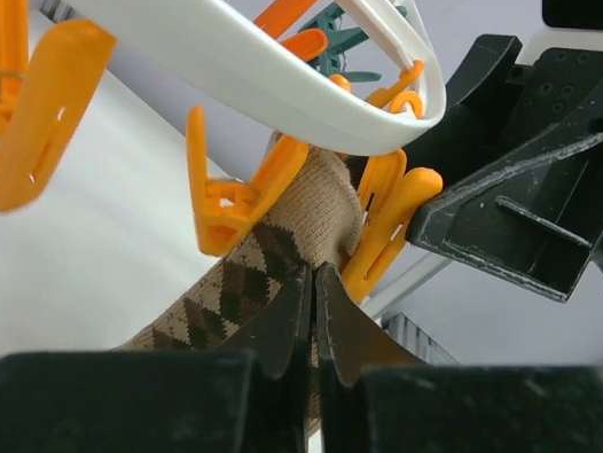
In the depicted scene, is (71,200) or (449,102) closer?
(449,102)

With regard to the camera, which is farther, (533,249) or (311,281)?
(533,249)

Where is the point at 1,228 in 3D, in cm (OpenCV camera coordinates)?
(-27.5, 0.2, 41.2)

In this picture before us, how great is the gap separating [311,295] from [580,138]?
0.370 ft

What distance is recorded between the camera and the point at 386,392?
0.106 ft

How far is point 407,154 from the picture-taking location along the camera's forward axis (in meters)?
0.189

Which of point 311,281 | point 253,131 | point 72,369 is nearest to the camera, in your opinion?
point 72,369

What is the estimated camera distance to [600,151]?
6.49 inches

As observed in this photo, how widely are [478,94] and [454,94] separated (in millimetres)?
11

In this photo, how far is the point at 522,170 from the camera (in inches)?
5.88

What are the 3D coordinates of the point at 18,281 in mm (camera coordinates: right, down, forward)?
(-246, 48, 393)

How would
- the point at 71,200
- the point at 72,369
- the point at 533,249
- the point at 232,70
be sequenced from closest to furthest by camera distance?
the point at 72,369 < the point at 232,70 < the point at 533,249 < the point at 71,200

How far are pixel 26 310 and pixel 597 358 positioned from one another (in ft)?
2.744

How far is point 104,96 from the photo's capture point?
62.6 cm

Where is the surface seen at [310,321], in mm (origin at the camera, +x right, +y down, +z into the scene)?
(2, 21, 101)

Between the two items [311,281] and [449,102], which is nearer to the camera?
[311,281]

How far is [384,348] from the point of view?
81 mm

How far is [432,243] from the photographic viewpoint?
141 mm

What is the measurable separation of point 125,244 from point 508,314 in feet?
2.010

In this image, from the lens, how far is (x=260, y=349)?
8.1cm

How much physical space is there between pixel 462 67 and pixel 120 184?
1.465ft

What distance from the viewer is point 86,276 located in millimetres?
440

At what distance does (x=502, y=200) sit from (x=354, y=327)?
0.289ft
